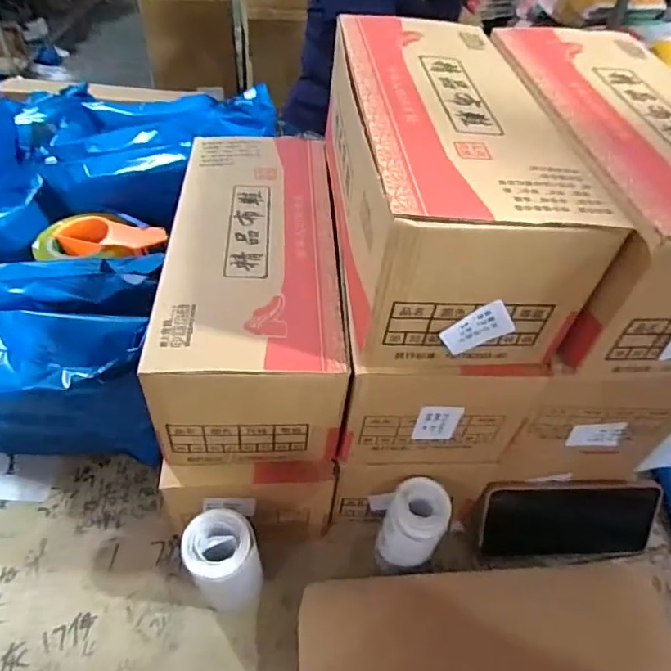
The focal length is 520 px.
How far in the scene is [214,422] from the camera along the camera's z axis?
35.1 centimetres

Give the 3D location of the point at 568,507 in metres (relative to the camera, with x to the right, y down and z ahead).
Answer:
(0.212, 0.157, 0.474)

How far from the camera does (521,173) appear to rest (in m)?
0.286

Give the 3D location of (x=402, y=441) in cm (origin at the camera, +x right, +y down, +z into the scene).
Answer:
(4.9, 7.7, 37.8)

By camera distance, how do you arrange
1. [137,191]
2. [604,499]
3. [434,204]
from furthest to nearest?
[137,191] > [604,499] > [434,204]

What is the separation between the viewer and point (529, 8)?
2093 mm

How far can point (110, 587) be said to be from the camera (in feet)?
1.389

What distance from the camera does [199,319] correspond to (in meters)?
0.342

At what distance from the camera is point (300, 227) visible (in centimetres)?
41.8

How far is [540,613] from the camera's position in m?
0.395

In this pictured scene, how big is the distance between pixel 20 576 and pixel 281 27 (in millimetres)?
2018

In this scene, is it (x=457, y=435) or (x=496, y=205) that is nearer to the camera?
(x=496, y=205)

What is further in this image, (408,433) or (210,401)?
(408,433)

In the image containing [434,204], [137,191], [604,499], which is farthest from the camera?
[137,191]

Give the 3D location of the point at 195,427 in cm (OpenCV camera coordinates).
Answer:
(-9.6, 6.3, 35.5)

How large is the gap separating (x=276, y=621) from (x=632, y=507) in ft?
1.076

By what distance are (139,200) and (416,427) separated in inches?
21.26

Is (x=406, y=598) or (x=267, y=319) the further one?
(x=406, y=598)

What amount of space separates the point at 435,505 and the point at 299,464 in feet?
0.357

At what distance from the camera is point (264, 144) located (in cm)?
50.8

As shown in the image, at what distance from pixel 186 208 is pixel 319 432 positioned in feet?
0.703

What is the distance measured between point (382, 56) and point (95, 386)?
0.351 metres

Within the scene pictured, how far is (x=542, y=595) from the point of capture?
0.406 meters
